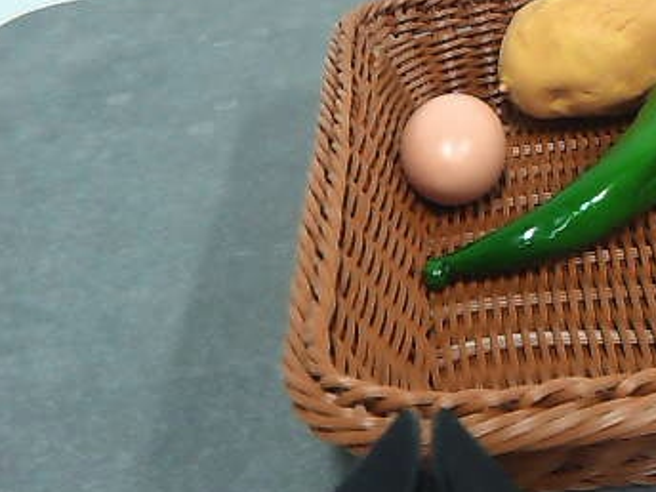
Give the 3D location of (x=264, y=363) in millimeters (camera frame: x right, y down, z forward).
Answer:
(-23, 42, 317)

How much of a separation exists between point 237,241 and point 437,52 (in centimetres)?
14.1

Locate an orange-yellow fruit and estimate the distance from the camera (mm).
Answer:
(597, 42), 353 mm

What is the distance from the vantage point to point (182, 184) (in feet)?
1.433

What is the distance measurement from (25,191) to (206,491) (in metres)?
0.241

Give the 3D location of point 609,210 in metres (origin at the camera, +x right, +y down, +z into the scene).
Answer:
(0.103, -0.013, 0.309)

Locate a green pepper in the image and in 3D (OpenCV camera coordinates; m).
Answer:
(595, 182), at (0.098, -0.023, 0.309)

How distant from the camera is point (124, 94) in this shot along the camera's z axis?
1.789 ft

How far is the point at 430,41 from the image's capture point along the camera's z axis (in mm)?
428

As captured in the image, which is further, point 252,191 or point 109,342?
point 252,191

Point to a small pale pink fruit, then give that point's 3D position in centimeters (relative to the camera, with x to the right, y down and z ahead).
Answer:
[454,145], at (4.9, -3.9, 33.4)

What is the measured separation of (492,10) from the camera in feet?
1.366

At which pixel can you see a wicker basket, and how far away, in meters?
[376, 248], 0.294 meters

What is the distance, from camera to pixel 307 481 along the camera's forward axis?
26.8 cm

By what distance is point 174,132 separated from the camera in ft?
1.602

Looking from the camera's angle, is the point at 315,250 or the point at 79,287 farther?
the point at 79,287

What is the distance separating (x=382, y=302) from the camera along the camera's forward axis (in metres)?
0.279

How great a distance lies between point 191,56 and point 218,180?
0.178 m

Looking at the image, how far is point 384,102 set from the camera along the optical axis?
38.3cm

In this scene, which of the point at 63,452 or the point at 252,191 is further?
the point at 252,191

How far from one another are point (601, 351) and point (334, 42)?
0.639 ft
